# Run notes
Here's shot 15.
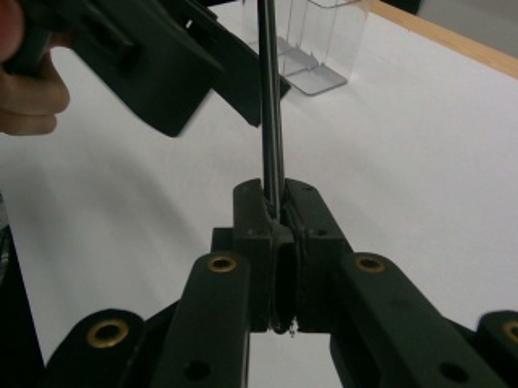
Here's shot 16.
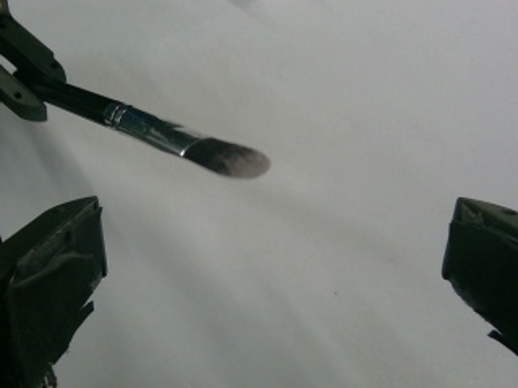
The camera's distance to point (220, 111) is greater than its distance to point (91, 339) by 7.7 cm.
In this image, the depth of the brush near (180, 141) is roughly 12.2 cm.
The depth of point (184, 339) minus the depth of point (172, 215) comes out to -3.7 cm.
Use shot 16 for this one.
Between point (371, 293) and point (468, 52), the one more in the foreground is point (371, 293).
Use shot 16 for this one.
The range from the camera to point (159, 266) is 21.0 cm.
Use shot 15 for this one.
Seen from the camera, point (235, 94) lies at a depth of 15.8 cm.
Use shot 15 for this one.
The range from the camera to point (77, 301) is 20.0 cm.
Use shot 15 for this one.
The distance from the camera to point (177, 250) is 22.9 cm.
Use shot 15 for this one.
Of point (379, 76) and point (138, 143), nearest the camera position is point (138, 143).
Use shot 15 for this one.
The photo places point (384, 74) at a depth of 39.2 cm.
